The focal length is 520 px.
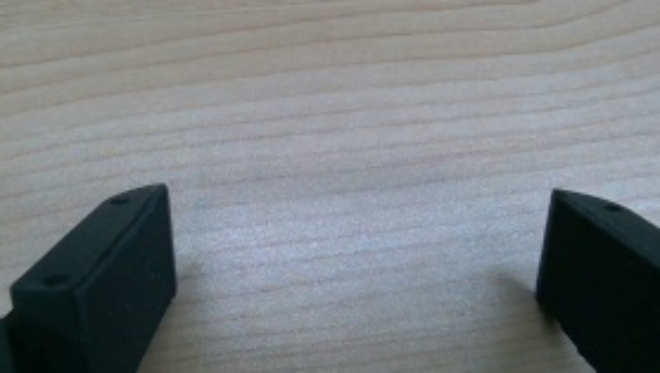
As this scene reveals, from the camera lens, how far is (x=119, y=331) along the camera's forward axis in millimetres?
69

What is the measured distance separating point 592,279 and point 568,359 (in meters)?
0.029

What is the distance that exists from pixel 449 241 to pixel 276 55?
6.5cm

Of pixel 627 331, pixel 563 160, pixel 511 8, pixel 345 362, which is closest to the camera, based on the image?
pixel 627 331

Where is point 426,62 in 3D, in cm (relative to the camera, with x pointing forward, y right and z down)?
(13.7, 2.5, -3.2)

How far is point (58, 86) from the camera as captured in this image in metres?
0.128

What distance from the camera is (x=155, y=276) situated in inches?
3.17

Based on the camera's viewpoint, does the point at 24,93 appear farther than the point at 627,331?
Yes

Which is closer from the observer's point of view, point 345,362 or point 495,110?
point 345,362

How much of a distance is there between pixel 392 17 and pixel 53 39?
93mm

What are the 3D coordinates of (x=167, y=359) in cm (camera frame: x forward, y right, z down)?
(9.8, -3.2, 3.4)

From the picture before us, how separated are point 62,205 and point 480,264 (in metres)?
0.092

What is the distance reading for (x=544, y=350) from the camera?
0.336 feet

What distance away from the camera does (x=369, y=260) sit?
11.0 centimetres

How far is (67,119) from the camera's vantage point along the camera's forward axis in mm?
124

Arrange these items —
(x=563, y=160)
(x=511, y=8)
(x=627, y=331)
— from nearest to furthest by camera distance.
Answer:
(x=627, y=331) < (x=563, y=160) < (x=511, y=8)

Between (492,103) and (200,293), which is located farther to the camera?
(492,103)

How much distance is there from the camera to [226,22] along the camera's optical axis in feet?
0.463

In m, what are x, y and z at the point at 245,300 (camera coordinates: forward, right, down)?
(0.104, -0.017, 0.023)

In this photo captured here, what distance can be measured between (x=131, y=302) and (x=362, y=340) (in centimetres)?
4.7

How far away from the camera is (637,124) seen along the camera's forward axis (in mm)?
130

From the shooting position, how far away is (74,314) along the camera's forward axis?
59 mm

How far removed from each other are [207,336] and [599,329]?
0.226 ft
